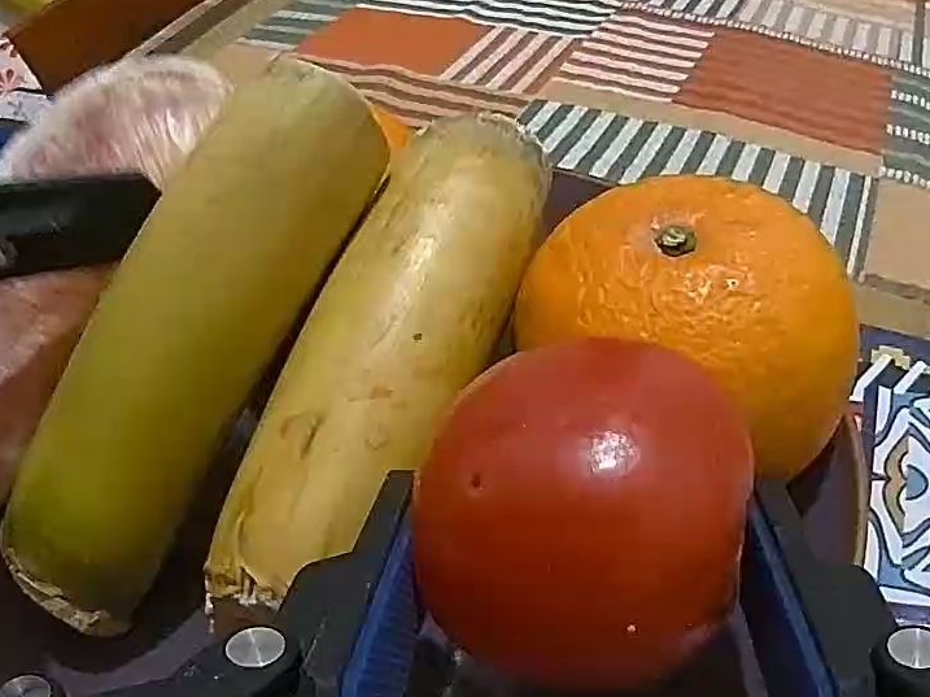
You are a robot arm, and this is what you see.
**With y measured upward from the image's bottom edge, which of the red tomato @ column 580, row 497 or the large orange @ column 710, row 269 comes first when sorting by y descending?**
the large orange

**With y measured downward from the top of the image, whose center has the lower y number, the red tomato @ column 580, row 497 or the large orange @ column 710, row 269?**
the large orange

**Would a stick that only spans the distance from the camera to the red tomato @ column 580, row 497 be long enough to touch the large orange @ column 710, row 269 from the camera?**
no

